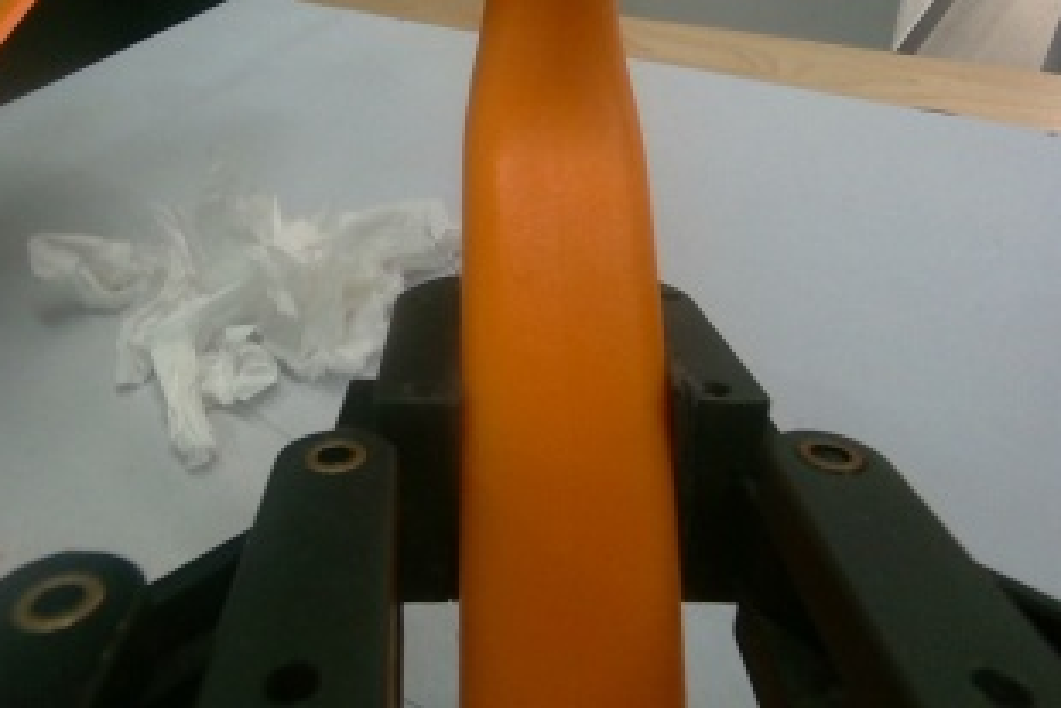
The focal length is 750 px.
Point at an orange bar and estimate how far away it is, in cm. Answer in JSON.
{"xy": [569, 531], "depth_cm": 7.4}
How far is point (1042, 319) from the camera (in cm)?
24.3
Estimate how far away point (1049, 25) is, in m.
1.696
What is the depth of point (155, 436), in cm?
26.6
